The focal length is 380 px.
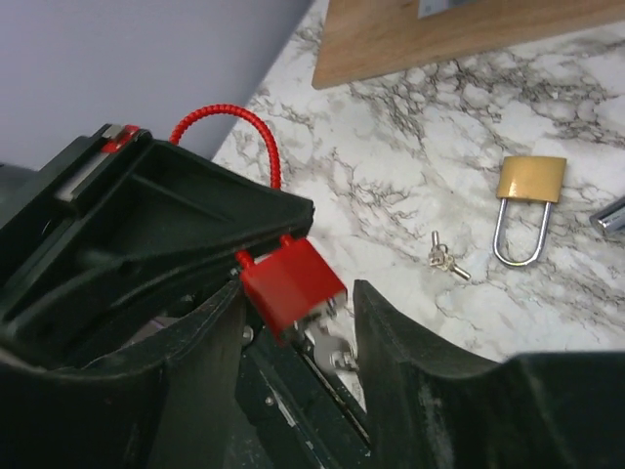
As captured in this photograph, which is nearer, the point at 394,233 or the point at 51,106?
the point at 394,233

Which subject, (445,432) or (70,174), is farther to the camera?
(70,174)

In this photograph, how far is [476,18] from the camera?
465 mm

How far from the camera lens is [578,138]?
1.242 ft

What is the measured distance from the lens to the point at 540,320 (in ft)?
1.184

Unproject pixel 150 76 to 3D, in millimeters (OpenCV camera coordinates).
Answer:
(-278, -271, 645)

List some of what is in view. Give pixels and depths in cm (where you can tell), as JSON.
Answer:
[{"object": "red cable shackle", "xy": [235, 109]}, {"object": "red padlock", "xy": [291, 285], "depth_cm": 14.8}, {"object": "small silver key", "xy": [334, 348], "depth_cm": 48.5}]

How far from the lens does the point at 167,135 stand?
718 millimetres

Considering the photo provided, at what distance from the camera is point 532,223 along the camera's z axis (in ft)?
1.264

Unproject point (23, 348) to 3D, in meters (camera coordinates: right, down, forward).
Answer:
(-0.095, 0.037, 0.124)

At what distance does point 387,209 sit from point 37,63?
542 mm

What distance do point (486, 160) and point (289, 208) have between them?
0.334 metres

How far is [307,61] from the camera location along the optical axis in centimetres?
65.3

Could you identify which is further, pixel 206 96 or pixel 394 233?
pixel 206 96

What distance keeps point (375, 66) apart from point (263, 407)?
1.648 feet

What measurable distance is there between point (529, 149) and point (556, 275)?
136 mm

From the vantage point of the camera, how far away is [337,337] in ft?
1.599

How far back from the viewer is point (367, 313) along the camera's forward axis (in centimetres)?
10.7
